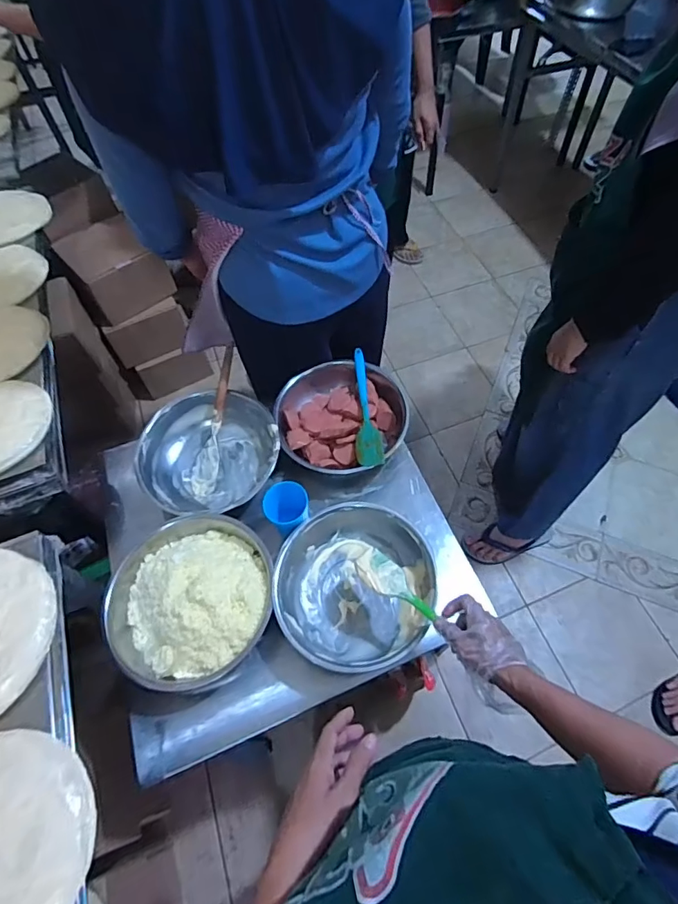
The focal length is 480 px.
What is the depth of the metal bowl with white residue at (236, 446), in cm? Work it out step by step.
Edges: (136, 453), (279, 453)
Real span ≈ 28.4 cm
Span in the image = 279 − 136 = 143 px
Depth = focal length × real span / span in the image = 480 × 28.4 / 143 = 95.3 cm
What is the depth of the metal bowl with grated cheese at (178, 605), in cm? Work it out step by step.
Edges: (187, 517), (187, 695)
Real span ≈ 29.8 cm
Span in the image = 695 − 517 = 178 px
Depth = focal length × real span / span in the image = 480 × 29.8 / 178 = 80.4 cm
